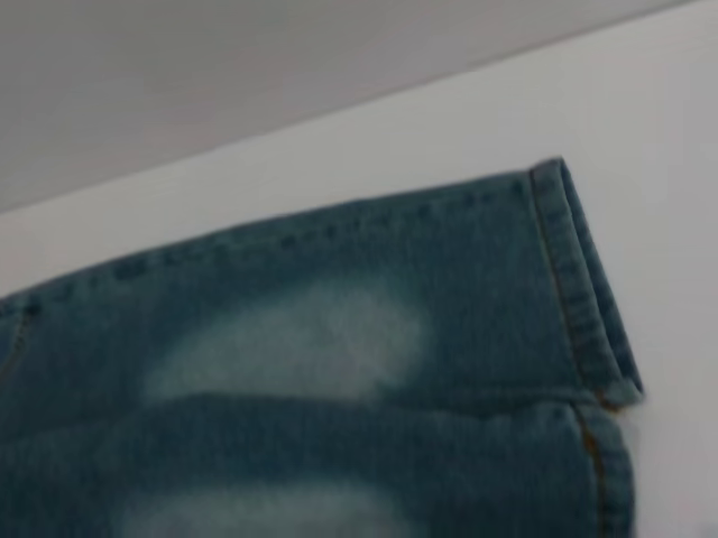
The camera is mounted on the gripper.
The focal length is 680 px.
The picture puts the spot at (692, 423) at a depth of 278 millimetres.
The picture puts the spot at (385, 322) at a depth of 359 millimetres.
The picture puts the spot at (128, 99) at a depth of 485 millimetres.
